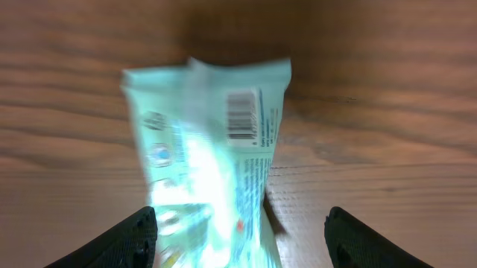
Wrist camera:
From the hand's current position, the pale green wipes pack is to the left.
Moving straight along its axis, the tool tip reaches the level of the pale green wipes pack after 4 centimetres.
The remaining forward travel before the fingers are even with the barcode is 4 centimetres.
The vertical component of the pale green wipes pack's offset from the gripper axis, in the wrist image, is 3 centimetres up.
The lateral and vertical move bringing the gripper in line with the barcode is 0 centimetres to the right and 2 centimetres up.
